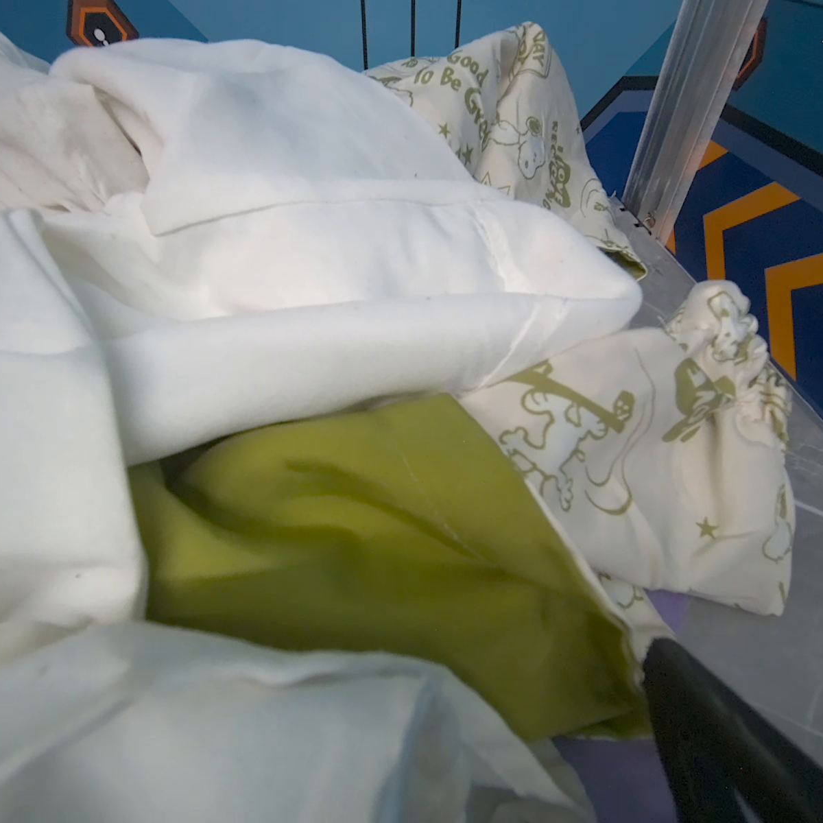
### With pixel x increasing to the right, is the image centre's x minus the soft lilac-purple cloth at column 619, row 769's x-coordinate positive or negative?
Negative

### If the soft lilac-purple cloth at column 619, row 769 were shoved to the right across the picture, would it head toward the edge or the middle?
The edge

